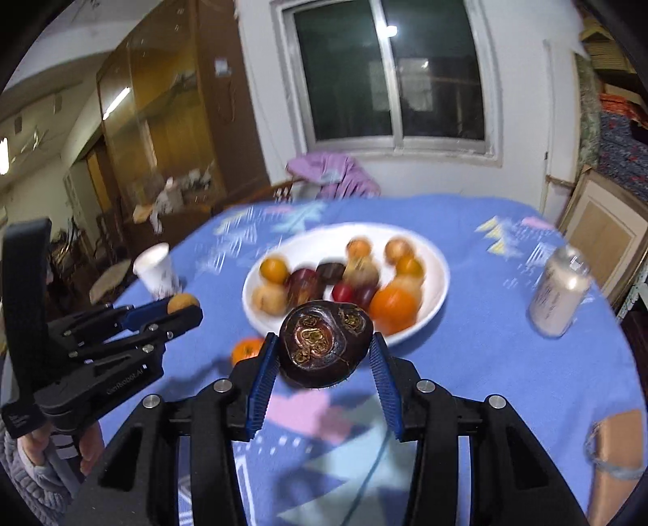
| viewer distance to the surface at (400, 303) | 213 millimeters |
| the dark purple-brown fruit at (326, 348) distance from viewpoint | 113 millimeters |
| the plate at (440, 267) z distance from camera | 285 millimeters |
| nearer the camera, the surface at (356, 124) or the surface at (215, 402) | the surface at (215, 402) |
| depth of the surface at (345, 115) | 1264 millimeters |
| the surface at (368, 335) z-depth | 119 millimeters |
| the plate at (440, 267) to the surface at (299, 325) straight line | 228 millimeters |
| farther from camera (the surface at (299, 325) vs the surface at (348, 251)) | the surface at (348, 251) |
